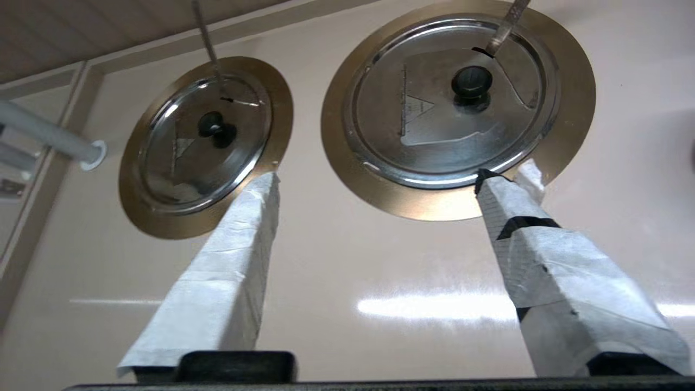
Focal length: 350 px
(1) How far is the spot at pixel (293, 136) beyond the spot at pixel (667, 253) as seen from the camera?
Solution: 6.2 inches
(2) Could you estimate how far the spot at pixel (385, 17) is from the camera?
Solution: 19.1 inches
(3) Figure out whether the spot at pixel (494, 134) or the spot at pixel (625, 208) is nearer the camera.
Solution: The spot at pixel (625, 208)
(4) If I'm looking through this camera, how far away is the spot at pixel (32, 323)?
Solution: 17.7 inches
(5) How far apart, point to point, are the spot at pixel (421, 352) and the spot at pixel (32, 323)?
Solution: 19.6 inches
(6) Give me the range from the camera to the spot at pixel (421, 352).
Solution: 11.8 inches
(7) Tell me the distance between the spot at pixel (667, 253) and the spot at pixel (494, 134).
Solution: 7.1 inches
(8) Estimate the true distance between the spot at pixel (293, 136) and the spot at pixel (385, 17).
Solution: 8.4 inches
